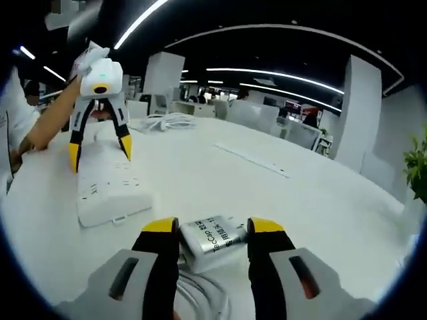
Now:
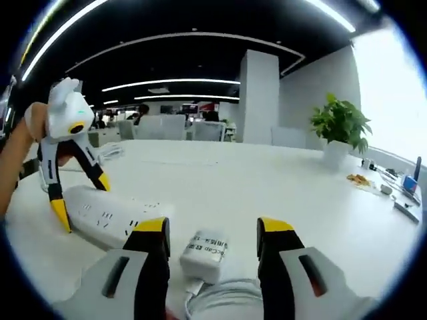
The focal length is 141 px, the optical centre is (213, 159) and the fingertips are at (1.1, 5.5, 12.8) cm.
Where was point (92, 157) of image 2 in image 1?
[122, 118]
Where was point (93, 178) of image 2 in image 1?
[119, 137]
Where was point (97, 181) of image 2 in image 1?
[120, 140]
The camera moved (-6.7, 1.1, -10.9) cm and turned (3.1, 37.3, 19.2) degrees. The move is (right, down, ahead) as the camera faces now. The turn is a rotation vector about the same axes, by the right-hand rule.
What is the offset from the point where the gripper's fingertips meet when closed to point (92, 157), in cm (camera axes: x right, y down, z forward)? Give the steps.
Match in image 1: (122, 118)
Lens distortion: significant, but it mostly cancels in the depth
Without the rotation = (122, 118) rotated by (-3.1, -37.3, -19.2) degrees = (-205, 183)
Disparity in x = -205 - 92 = -297 px
Pixels from centre = -205 - 213 = -418 px
Depth = (focal length * move right - pixels from centre * move ahead) / disparity = (141 * (-6.7) - (-418) * (-10.9)) / (-297) = (-944.7 - 4556.2) / (-297) = -5500.9 / (-297) = 18.5 cm
Right of the camera ~ -21.7 cm
Down from the camera ~ -0.3 cm
From the fingertips = (right, down, depth) - fingertips = (-21.7, -0.3, 18.5) - (1.1, 5.5, 12.8) = (-22.8, -5.8, 5.7) cm
Between the fingers? no
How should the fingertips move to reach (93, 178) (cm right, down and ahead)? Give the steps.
Match in image 1: (119, 137)
Lens distortion: significant, but it mostly cancels in the depth
Without the rotation = (119, 137) rotated by (-3.1, -37.3, -19.2) degrees = (-201, 232)
Disparity in x = -201 - 93 = -294 px
Pixels from centre = -201 - 213 = -414 px
Depth = (focal length * move right - pixels from centre * move ahead) / disparity = (141 * (-6.7) - (-414) * (-10.9)) / (-294) = (-944.7 - 4512.6) / (-294) = -5457.3 / (-294) = 18.6 cm
Right of the camera ~ -21.6 cm
Down from the camera ~ 3.5 cm
From the fingertips = (right, down, depth) - fingertips = (-21.6, 3.5, 18.6) - (1.1, 5.5, 12.8) = (-22.7, -2.0, 5.8) cm
Between the fingers? no
